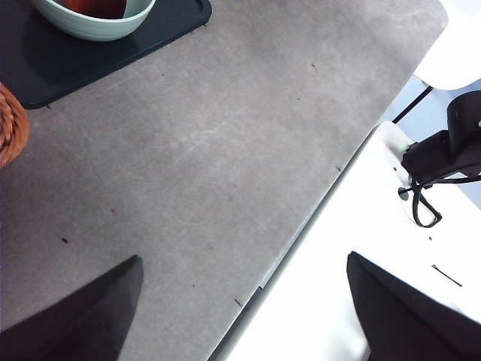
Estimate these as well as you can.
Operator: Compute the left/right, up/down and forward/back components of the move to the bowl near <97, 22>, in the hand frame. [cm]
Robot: 12.9cm to the left, 9.5cm up, 21.9cm forward
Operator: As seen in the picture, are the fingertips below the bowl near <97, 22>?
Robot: yes
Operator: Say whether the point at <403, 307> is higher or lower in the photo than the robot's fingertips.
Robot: lower
